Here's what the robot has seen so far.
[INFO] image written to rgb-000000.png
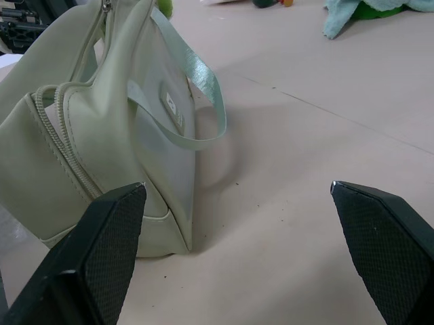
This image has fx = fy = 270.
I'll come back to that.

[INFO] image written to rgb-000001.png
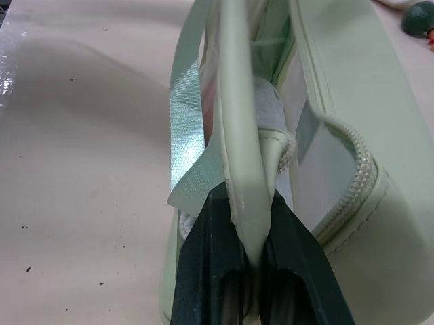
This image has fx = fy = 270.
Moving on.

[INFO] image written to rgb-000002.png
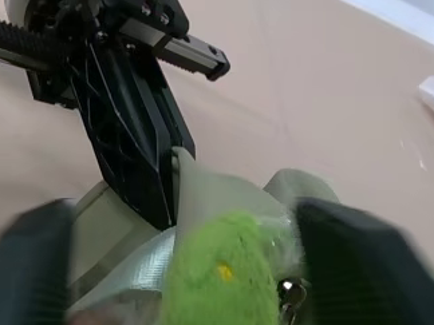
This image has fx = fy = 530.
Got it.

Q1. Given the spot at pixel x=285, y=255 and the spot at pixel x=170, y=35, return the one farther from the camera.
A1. spot at pixel x=170, y=35

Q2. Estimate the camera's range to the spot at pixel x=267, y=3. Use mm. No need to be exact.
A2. 620

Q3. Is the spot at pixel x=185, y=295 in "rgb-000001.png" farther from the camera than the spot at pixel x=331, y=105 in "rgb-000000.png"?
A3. No

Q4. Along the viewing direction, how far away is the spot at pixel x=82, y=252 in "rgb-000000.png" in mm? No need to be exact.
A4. 59

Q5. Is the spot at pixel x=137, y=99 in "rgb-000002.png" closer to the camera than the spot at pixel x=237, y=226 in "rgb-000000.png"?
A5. Yes

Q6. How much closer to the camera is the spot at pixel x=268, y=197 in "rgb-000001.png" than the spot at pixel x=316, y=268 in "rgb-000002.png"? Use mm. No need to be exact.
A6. 35

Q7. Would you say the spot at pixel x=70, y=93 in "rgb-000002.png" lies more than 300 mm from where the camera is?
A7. No

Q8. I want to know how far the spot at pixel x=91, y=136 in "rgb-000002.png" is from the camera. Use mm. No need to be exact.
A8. 172

